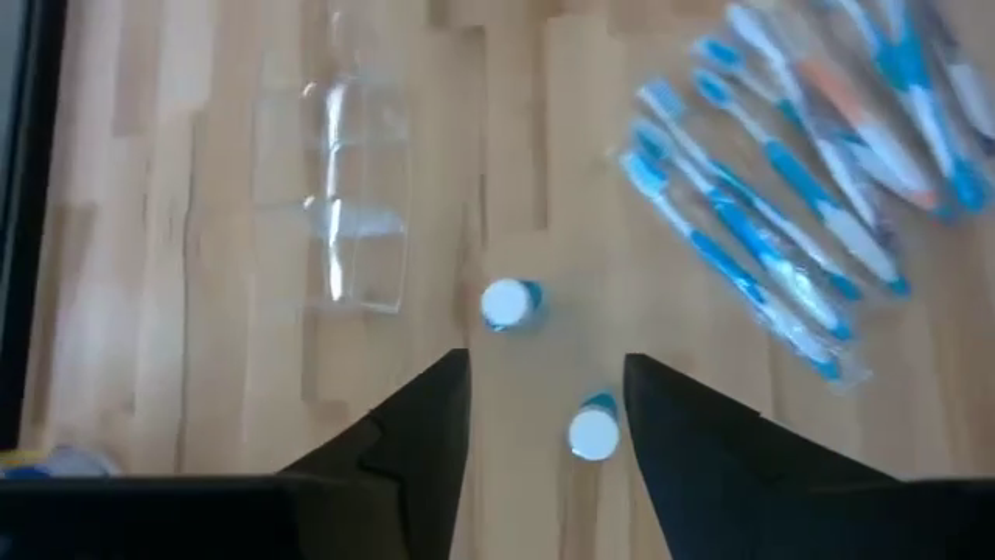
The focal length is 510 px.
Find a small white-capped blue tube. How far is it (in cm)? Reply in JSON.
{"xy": [513, 296], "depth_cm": 24.2}
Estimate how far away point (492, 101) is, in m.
0.354
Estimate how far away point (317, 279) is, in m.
0.357
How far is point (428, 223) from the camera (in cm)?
35.0
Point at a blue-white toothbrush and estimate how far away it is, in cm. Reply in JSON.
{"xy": [754, 235], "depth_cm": 30.7}
